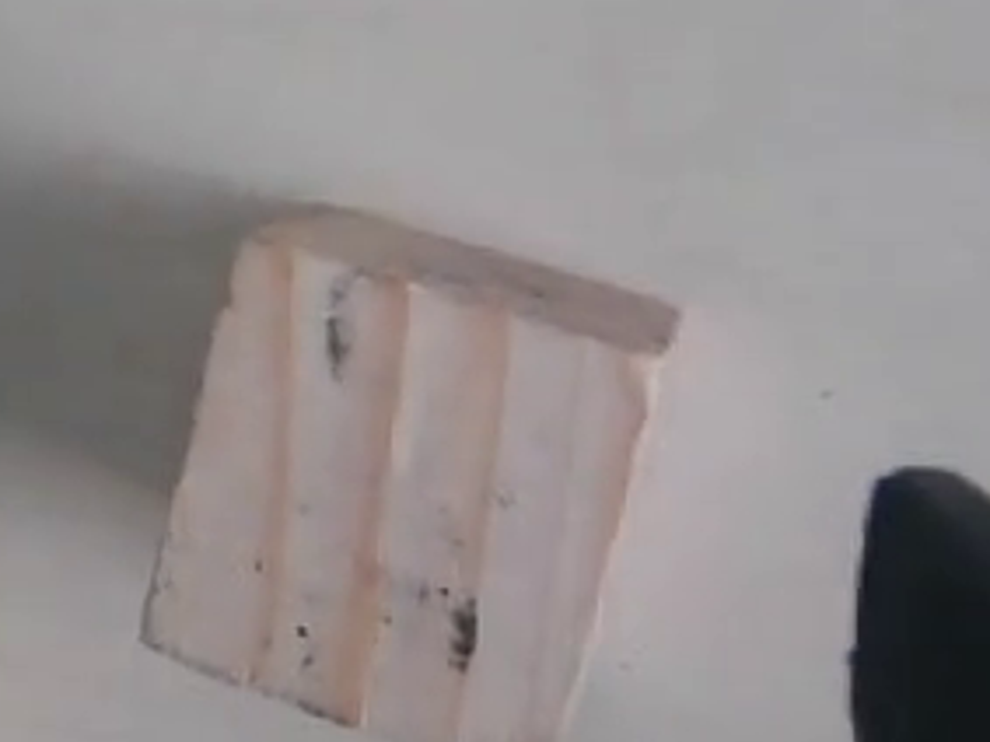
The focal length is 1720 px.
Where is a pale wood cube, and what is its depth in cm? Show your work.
Location: (397, 519)
Opposite edges: (198, 430), (612, 549)
Apparent size = √((612 - 198)² + (549 - 430)²) = 431 px
True size ≈ 4.8 cm
Depth = focal length · true size / apparent size = 1720 · 4.8 / 431 = 19.2 cm
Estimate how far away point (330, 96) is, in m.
0.245
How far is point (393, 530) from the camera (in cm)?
19.0
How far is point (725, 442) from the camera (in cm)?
23.1
